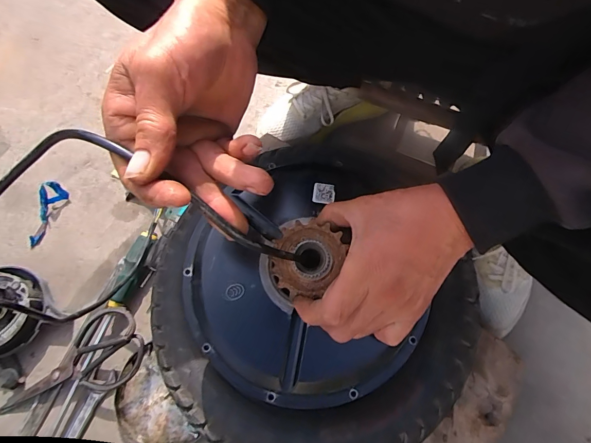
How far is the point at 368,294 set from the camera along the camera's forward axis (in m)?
0.25

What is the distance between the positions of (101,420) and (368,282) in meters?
0.47

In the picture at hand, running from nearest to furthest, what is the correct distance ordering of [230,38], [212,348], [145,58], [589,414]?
[145,58] < [230,38] < [212,348] < [589,414]

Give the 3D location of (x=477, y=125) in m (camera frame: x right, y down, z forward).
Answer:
(0.193, -0.102, 0.368)

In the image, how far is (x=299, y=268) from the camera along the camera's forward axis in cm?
28.4

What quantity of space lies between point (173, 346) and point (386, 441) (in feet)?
0.77

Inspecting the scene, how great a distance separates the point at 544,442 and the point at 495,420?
0.514 ft

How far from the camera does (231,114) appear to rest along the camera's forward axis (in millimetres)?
250

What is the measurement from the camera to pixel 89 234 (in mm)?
599

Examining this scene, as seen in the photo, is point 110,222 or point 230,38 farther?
point 110,222

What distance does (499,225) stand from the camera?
0.838 ft

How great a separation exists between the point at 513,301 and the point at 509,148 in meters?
0.33

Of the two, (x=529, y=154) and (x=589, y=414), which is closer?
(x=529, y=154)

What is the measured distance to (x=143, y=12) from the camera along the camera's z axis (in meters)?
0.33

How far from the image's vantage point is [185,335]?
391 mm

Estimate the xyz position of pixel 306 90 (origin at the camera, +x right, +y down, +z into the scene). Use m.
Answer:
(0.019, -0.212, 0.571)

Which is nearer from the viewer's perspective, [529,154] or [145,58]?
[145,58]

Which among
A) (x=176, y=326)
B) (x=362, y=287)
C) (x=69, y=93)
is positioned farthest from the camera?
(x=69, y=93)

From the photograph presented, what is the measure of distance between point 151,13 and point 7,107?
1.767 feet

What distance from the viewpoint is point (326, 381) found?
0.31 meters

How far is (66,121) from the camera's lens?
672 mm

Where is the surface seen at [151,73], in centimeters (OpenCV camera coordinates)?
(-7.4, -7.7, 18.7)

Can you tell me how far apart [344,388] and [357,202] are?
0.515 ft
